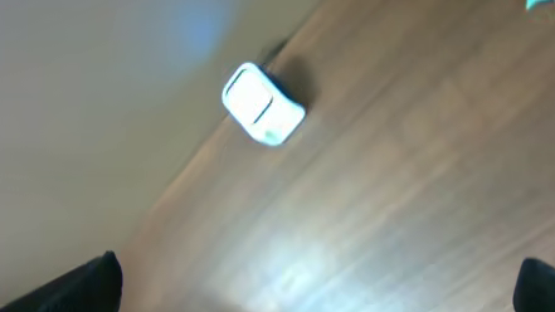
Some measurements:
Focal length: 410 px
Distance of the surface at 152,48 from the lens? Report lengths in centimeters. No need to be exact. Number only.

67

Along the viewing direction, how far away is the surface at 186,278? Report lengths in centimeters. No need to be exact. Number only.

87

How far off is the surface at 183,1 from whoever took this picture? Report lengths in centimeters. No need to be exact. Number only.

63

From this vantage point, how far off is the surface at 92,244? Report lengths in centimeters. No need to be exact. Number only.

100

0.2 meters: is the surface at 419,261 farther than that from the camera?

Yes.

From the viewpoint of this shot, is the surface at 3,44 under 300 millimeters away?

No.

